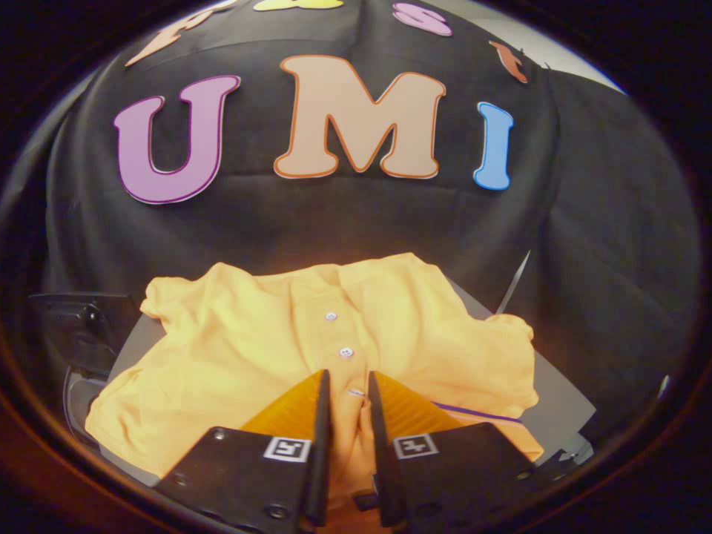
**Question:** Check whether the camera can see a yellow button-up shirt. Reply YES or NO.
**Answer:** YES

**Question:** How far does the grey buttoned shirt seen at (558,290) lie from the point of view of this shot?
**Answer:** This image doesn't seem to have a grey buttoned shirt in it.

